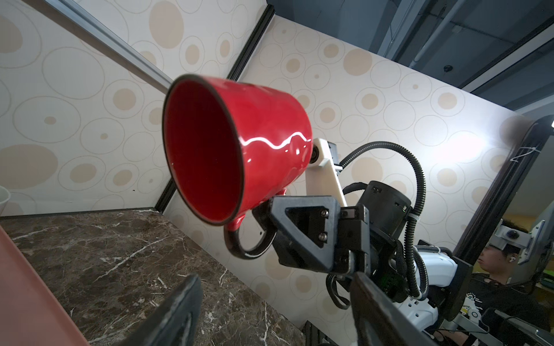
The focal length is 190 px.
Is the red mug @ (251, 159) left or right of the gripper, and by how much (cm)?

left: 1.1 centimetres

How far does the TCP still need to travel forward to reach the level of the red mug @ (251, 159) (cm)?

approximately 3.5 centimetres

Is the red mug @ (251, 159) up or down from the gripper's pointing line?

up

